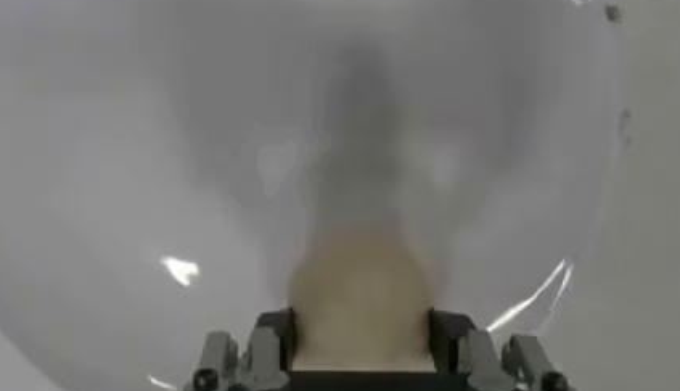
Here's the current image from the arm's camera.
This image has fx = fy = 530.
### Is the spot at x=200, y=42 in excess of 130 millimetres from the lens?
yes

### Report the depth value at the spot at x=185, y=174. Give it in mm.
251 millimetres

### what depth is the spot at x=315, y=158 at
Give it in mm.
259 millimetres

